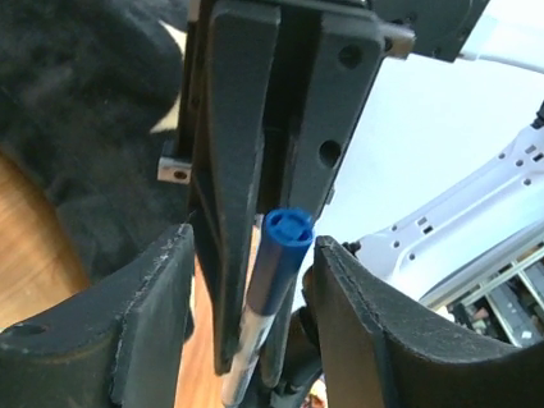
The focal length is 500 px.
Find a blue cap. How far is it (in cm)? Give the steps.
Position in the image: (287, 238)
Endpoints: (256, 257), (300, 267)
Apparent size = sqrt((300 - 256)^2 + (267 - 257)^2) = 45 px
Actual size ≈ 1.1 cm
Depth = focal length * actual size / apparent size = 500 * 1.1 / 45 = 12.2 cm
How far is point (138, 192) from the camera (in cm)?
36.8
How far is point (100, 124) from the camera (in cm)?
37.7
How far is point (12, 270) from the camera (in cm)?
35.1
